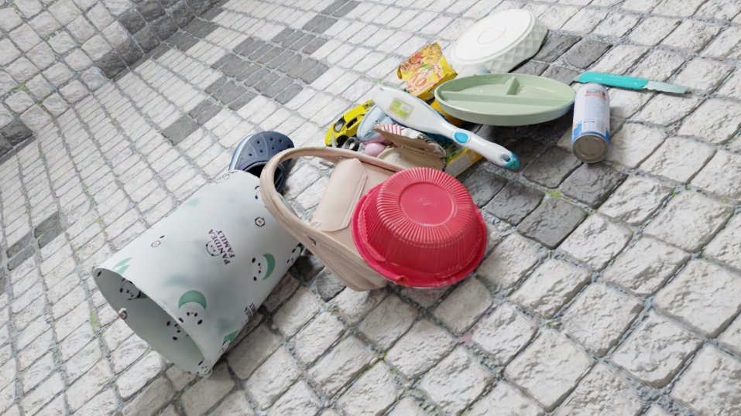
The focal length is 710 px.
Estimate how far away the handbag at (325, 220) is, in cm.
103.4
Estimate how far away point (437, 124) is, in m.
1.10
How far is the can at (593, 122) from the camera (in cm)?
105.7
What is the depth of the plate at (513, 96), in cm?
115.8
